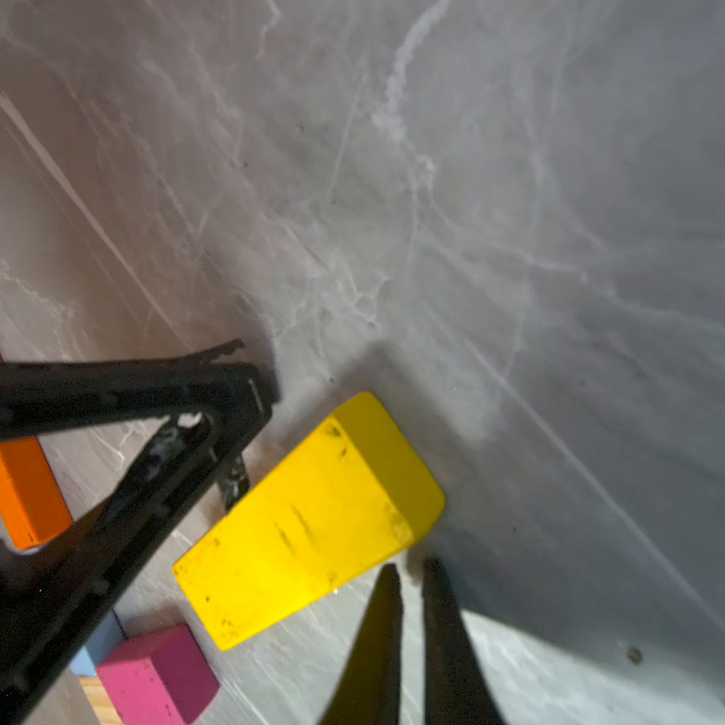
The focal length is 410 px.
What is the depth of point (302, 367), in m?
0.10
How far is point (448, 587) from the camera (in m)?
0.09
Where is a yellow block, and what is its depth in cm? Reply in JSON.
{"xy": [350, 502], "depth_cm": 8.3}
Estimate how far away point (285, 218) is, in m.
0.09
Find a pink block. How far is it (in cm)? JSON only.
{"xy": [157, 678], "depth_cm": 14.8}
